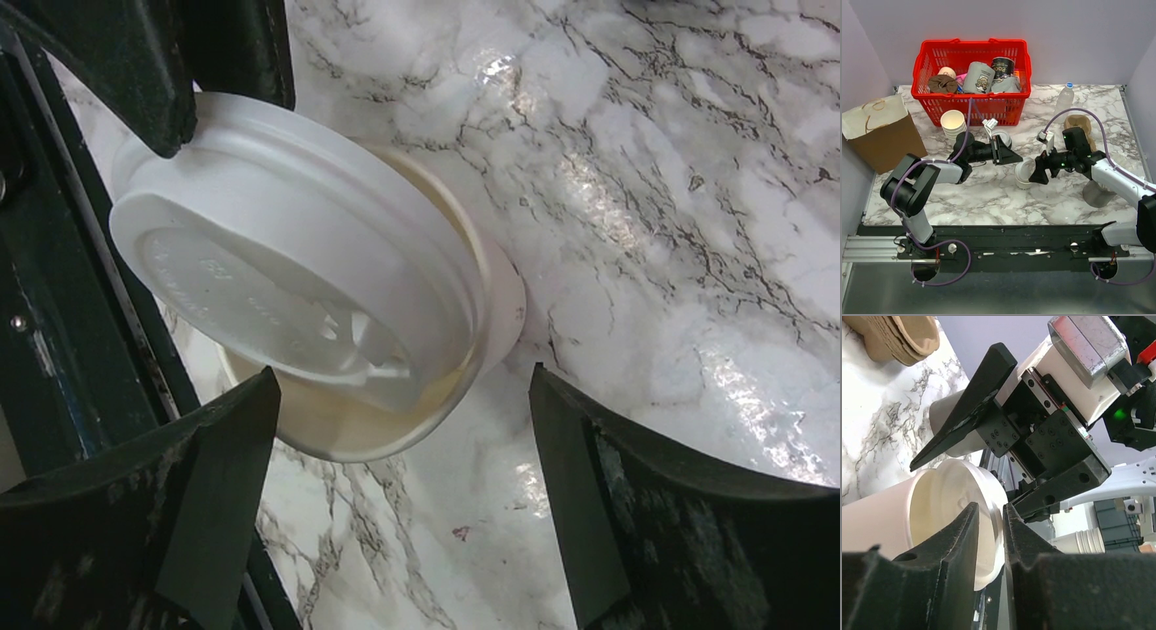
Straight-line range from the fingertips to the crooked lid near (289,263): 6.8 cm.
